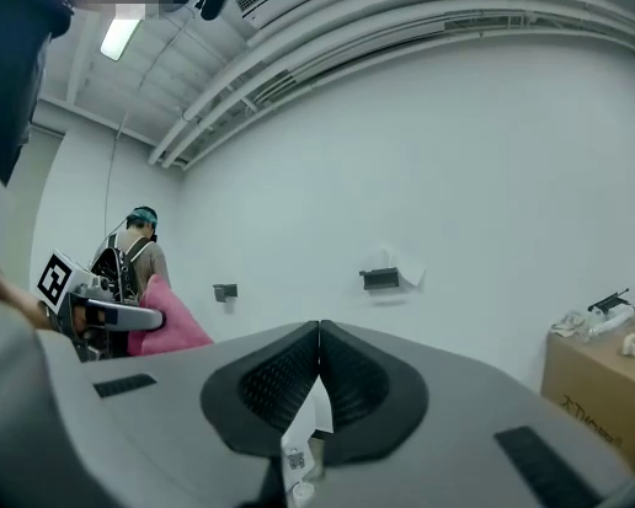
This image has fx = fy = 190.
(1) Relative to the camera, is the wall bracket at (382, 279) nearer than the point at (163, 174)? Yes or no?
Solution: yes
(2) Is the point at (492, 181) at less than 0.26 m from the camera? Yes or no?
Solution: no
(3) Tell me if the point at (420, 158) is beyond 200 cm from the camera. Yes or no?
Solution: no
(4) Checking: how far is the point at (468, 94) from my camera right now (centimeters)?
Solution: 62.3 cm or so.
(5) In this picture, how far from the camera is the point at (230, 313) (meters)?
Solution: 1.358 m from the camera.
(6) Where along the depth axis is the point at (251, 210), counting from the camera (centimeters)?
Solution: That's 129.4 cm.
